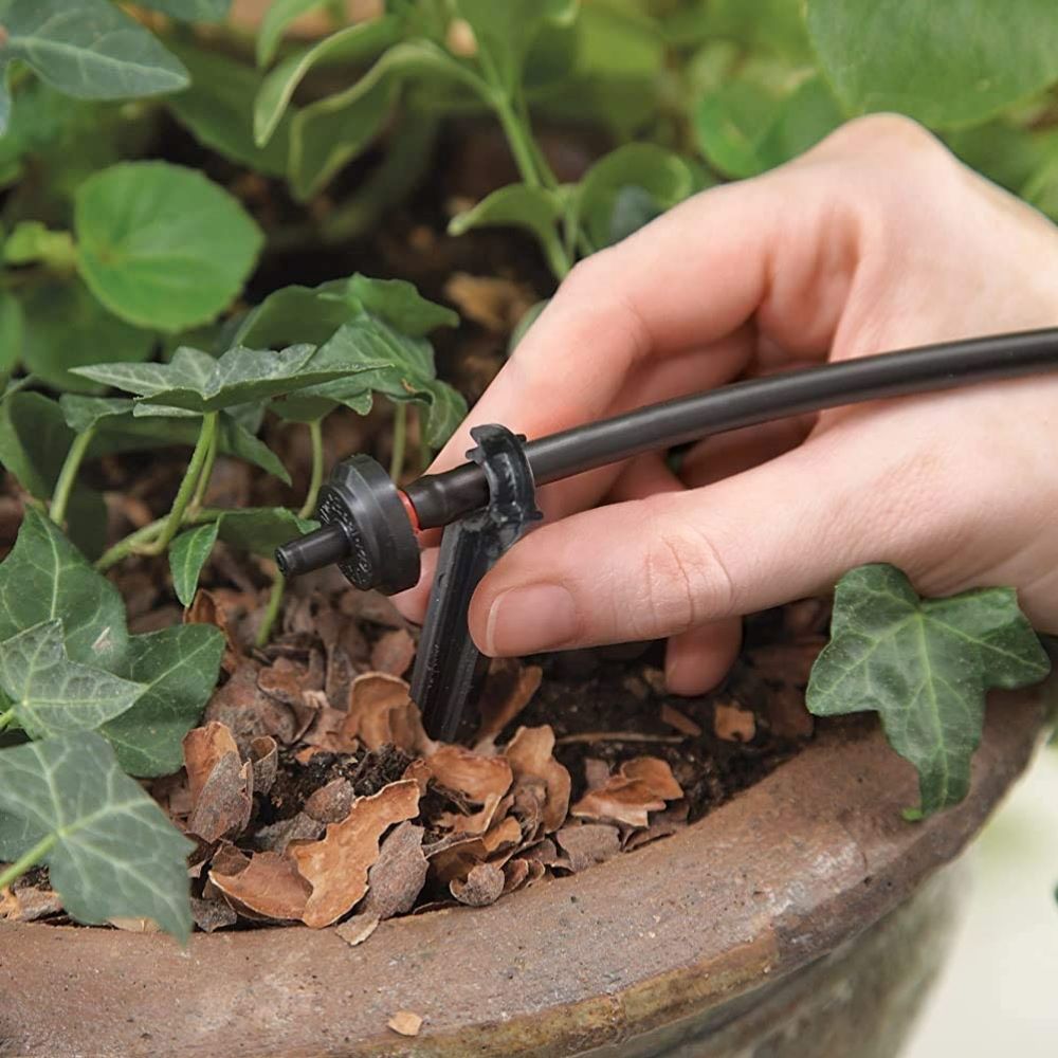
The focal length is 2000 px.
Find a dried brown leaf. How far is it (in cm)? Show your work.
Pixel: (350, 852)
Endpoints: (302, 919), (405, 780)
Span in pixels = √((405 - 302)² + (919 - 780)²) = 173 px
Physical span ≈ 2.9 cm
Depth = focal length × physical span / span in pixels = 2000 × 2.9 / 173 = 33.5 cm
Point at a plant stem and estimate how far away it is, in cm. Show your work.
Pixel: (186, 485)
Endpoints: (158, 553), (217, 413)
Span in pixels = √((217 - 158)² + (553 - 413)²) = 152 px
Physical span ≈ 2.7 cm
Depth = focal length × physical span / span in pixels = 2000 × 2.7 / 152 = 35.5 cm
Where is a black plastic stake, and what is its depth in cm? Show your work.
Pixel: (462, 576)
Endpoints: (429, 734), (509, 432)
Span in pixels = √((509 - 429)² + (734 - 432)²) = 312 px
Physical span ≈ 5.4 cm
Depth = focal length × physical span / span in pixels = 2000 × 5.4 / 312 = 34.6 cm
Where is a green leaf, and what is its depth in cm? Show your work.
Pixel: (222, 377)
Endpoints: (76, 372), (383, 362)
Span in pixels = √((383 - 76)² + (372 - 362)²) = 307 px
Physical span ≈ 5.1 cm
Depth = focal length × physical span / span in pixels = 2000 × 5.1 / 307 = 33.2 cm
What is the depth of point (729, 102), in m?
0.466
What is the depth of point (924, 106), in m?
0.399
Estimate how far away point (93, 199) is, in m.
0.436
